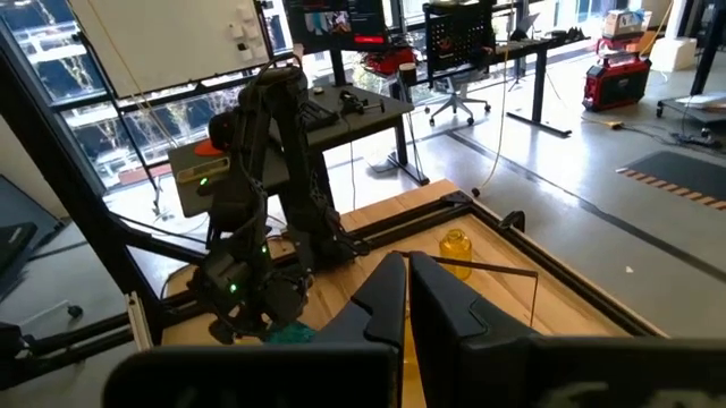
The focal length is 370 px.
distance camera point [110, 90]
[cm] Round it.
about 253cm
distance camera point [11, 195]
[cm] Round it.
about 272cm
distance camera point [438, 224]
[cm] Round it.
about 89cm
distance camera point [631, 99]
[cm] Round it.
about 342cm
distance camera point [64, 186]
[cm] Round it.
about 55cm
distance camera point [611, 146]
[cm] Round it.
about 283cm
